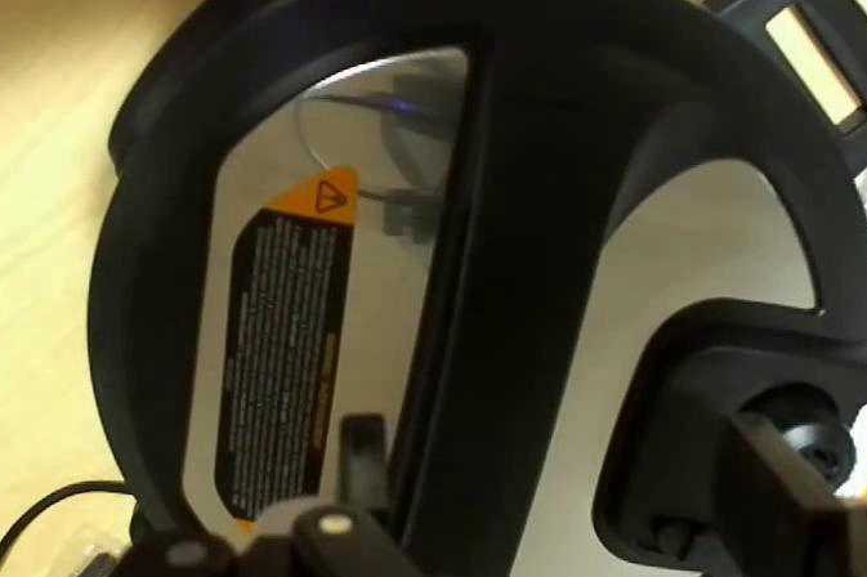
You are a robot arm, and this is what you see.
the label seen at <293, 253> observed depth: 11.5 inches.
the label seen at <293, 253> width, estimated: 1.5 inches.
